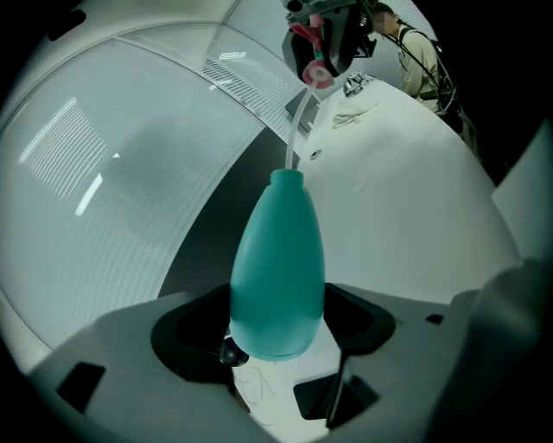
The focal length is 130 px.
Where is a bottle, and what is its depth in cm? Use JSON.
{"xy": [277, 280], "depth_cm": 6.3}
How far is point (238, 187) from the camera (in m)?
0.420
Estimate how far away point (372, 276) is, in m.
0.181
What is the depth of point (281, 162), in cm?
56.6
